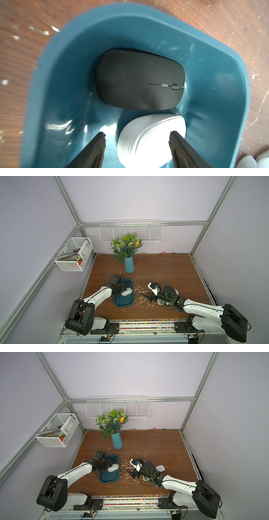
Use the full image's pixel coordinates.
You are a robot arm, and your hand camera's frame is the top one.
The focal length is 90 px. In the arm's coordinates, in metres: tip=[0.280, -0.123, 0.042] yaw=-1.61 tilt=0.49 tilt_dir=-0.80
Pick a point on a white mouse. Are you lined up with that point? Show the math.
White mouse: at (147, 139)
Going straight down, the gripper lands at: (135, 136)
Offset right in the image ≈ 0.011 m
Offset up in the image ≈ -0.003 m
Image right, in the arm's axes = (cos(yaw), sin(yaw)) = (cos(-1.61), sin(-1.61)) = (-0.039, -0.999)
Image up, in the arm's axes = (-sin(yaw), cos(yaw)) = (0.999, -0.039)
Move = offset right × image right + offset up × image up = 0.011 × (-0.039, -0.999) + (-0.003) × (0.999, -0.039) = (-0.003, -0.011) m
New position = tip + move = (0.280, -0.123) + (-0.003, -0.011) = (0.277, -0.134) m
Length of the move = √((-0.003)² + (-0.011)²) = 0.011 m
Lined up (within 0.02 m)? 0.011 < 0.02, so yes
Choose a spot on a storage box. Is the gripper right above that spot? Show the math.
Storage box: at (218, 81)
Going straight down, the gripper lands at: (135, 136)
Offset right in the image ≈ 0.086 m
Offset up in the image ≈ 0.051 m
Image right, in the arm's axes = (cos(yaw), sin(yaw)) = (cos(-1.61), sin(-1.61)) = (-0.039, -0.999)
Image up, in the arm's axes = (-sin(yaw), cos(yaw)) = (0.999, -0.039)
Move = offset right × image right + offset up × image up = 0.086 × (-0.039, -0.999) + 0.051 × (0.999, -0.039) = (0.048, -0.088) m
New position = tip + move = (0.280, -0.123) + (0.048, -0.088) = (0.328, -0.211) m
Length of the move = √(0.048² + (-0.088)²) = 0.100 m
Lined up (within 0.02 m)? 0.100 ≥ 0.02, so no
